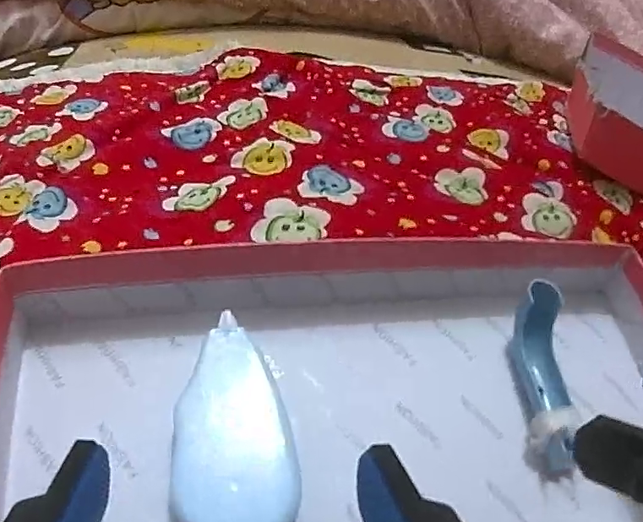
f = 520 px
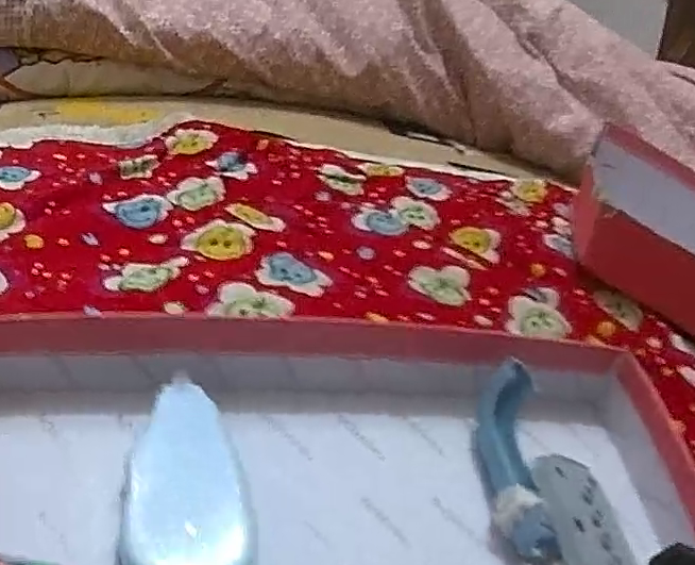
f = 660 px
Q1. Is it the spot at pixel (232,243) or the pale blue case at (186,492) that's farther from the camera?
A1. the spot at pixel (232,243)

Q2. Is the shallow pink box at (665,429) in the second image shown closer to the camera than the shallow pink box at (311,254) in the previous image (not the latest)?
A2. no

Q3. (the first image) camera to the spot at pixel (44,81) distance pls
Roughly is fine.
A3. 398 mm

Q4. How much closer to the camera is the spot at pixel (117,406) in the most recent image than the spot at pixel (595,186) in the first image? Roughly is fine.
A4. 154 mm

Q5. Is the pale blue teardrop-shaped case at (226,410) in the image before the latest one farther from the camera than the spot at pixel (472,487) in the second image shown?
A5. no

